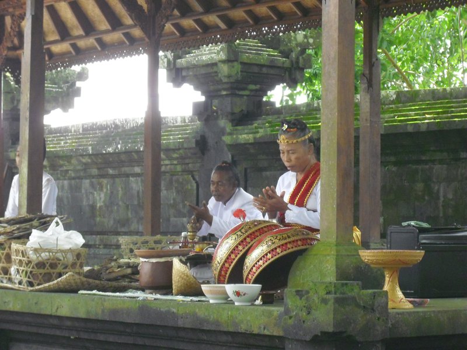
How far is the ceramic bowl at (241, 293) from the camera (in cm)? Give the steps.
Opposite edges: (225, 288), (261, 288)
Physical size ≈ 15.9 cm
Size in the image = 261 − 225 = 36 px
Focal length ≈ 1520 px
Distance = focal length × physical size ÷ size in the image = 1520 × 15.9 ÷ 36 = 671.3 cm
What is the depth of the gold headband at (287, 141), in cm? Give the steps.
Opposite edges: (277, 140), (310, 136)
Physical size ≈ 16.5 cm
Size in the image = √((310 − 277)² + (140 − 136)²) = 33 px
Distance = focal length × physical size ÷ size in the image = 1520 × 16.5 ÷ 33 = 760.0 cm
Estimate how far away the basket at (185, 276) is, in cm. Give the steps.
Opposite edges: (178, 257), (178, 295)
Physical size ≈ 17.3 cm
Size in the image = 295 − 257 = 38 px
Distance = focal length × physical size ÷ size in the image = 1520 × 17.3 ÷ 38 = 692.0 cm
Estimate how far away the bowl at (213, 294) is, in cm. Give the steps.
Opposite edges: (203, 292), (227, 293)
Physical size ≈ 9.9 cm
Size in the image = √((227 − 203)² + (293 − 292)²) = 24 px
Distance = focal length × physical size ÷ size in the image = 1520 × 9.9 ÷ 24 = 627.0 cm
